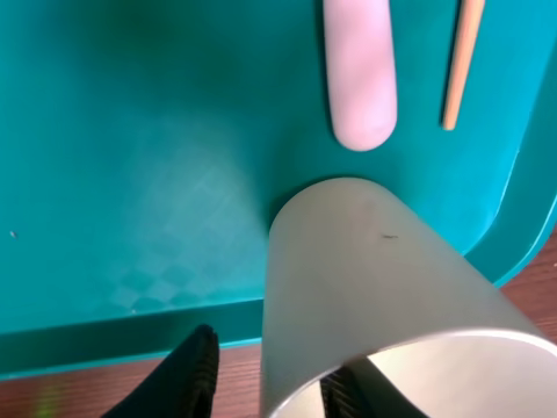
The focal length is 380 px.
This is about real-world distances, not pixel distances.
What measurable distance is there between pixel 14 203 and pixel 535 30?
19.3cm

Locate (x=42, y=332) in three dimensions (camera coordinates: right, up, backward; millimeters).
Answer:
(-114, -60, -177)

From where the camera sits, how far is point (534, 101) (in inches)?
5.58

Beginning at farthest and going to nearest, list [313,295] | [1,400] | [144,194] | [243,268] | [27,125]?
1. [1,400]
2. [243,268]
3. [144,194]
4. [27,125]
5. [313,295]

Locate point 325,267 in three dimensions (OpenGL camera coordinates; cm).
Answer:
(1.3, -1.6, -10.5)

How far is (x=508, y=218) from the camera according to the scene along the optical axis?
17.1cm

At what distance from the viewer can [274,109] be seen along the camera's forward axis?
0.423 ft

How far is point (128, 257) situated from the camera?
158mm

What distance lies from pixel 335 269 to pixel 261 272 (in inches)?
2.96

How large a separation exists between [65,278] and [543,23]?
205 millimetres

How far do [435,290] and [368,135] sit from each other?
63 millimetres

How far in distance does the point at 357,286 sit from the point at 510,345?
0.166 feet

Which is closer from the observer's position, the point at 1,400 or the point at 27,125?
the point at 27,125

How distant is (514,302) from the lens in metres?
0.216

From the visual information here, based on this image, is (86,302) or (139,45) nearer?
(139,45)

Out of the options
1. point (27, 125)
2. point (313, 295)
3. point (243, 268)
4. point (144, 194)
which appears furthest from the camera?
point (243, 268)

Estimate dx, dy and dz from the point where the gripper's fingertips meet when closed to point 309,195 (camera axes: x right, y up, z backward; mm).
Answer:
(15, 39, -50)

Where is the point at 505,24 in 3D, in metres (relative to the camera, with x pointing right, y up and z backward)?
(0.074, 0.060, -0.124)

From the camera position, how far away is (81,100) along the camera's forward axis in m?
0.119

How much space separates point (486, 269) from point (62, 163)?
18.8cm

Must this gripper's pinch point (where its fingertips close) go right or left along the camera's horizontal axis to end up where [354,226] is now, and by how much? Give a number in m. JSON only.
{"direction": "right", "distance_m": 0.026}

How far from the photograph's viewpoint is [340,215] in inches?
4.91

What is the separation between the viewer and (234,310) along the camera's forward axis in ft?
0.596

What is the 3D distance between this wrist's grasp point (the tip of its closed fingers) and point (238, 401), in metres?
0.176

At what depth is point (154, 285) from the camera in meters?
0.170

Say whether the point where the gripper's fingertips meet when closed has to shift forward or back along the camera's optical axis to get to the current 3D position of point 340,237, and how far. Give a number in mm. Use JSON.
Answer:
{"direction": "forward", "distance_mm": 19}
